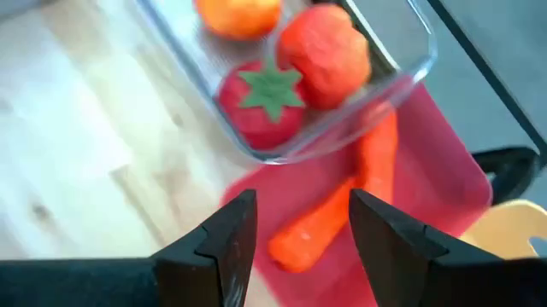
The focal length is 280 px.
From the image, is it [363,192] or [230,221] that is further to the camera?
[363,192]

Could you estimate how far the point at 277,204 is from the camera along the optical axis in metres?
0.242

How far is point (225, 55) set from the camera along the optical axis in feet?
0.850

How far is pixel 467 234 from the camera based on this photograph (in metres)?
0.266

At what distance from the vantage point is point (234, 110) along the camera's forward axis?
0.189 meters

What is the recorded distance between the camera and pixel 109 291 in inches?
1.44

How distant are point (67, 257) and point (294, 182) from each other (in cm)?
18.2

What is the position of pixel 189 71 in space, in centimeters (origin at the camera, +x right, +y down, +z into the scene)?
(-7.8, -7.4, 24.9)

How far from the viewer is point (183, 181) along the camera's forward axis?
0.754 feet

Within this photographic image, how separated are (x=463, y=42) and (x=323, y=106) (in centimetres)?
169.2

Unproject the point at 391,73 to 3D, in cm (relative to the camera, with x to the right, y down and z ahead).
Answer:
(11.1, -7.7, 26.7)

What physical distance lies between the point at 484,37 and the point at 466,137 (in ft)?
2.064

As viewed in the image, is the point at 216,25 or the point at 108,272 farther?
the point at 216,25

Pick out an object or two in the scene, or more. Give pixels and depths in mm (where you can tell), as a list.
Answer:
- red basket (427, 171): 259 mm
- clear basket (402, 63)

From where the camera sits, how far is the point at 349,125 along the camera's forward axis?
165mm

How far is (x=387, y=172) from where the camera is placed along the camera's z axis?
223 millimetres

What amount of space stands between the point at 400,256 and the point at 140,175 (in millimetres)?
208

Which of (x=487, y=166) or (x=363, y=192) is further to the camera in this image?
(x=487, y=166)
